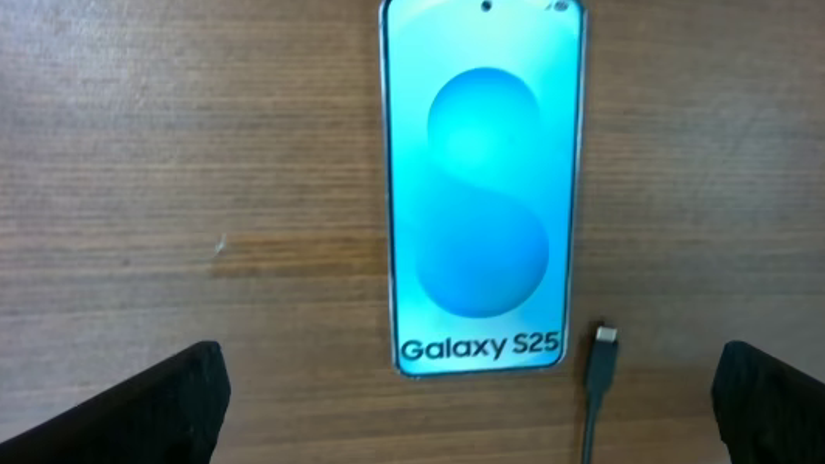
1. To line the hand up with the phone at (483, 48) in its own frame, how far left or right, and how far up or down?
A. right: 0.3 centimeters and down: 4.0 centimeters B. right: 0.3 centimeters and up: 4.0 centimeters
B. right: 0.3 centimeters and up: 4.0 centimeters
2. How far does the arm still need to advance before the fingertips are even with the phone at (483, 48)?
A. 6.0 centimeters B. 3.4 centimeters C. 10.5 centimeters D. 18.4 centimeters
C. 10.5 centimeters
